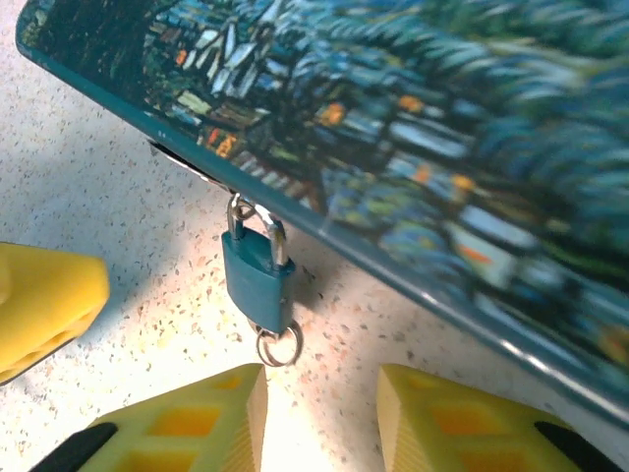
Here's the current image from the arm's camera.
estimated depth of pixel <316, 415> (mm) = 117
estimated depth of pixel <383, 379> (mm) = 86
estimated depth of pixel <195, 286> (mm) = 153
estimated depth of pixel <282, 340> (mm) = 129
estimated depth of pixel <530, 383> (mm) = 94
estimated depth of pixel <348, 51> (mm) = 51
